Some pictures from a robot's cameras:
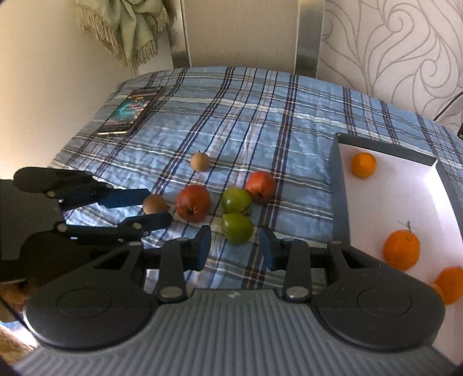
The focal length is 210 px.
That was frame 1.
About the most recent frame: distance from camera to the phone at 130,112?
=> 35.4 centimetres
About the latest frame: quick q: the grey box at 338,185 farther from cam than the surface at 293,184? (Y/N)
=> N
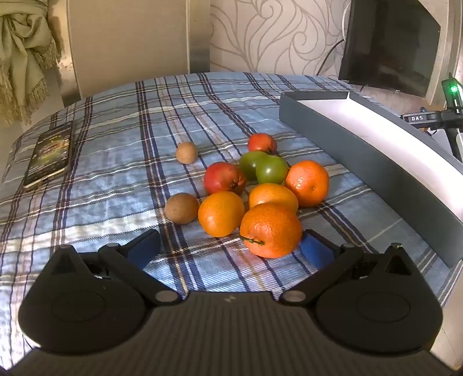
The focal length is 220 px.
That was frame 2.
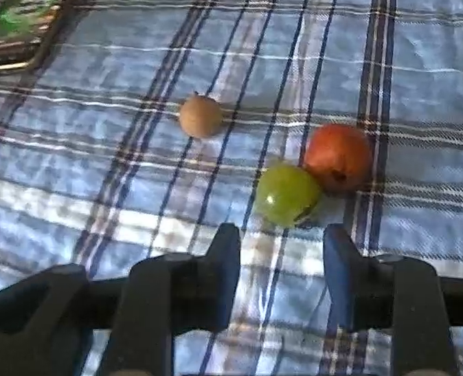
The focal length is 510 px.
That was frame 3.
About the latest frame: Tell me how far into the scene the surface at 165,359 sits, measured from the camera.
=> 6.7 centimetres
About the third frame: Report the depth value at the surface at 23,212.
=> 27.1 centimetres
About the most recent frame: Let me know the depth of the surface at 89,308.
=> 8.7 centimetres
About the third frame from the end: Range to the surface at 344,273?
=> 6.1 centimetres
